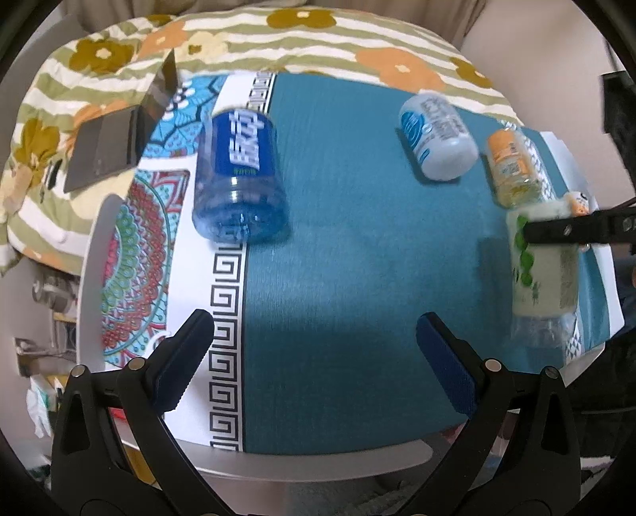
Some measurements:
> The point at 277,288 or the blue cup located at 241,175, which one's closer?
Going with the blue cup located at 241,175.
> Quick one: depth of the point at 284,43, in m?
Looks like 0.577 metres.
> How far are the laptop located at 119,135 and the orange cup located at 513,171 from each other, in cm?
Around 77.8 centimetres.
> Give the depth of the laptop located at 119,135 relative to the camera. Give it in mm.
Around 429 millimetres.
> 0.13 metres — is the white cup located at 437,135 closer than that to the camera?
No
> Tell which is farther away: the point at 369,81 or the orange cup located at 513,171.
Farther: the point at 369,81
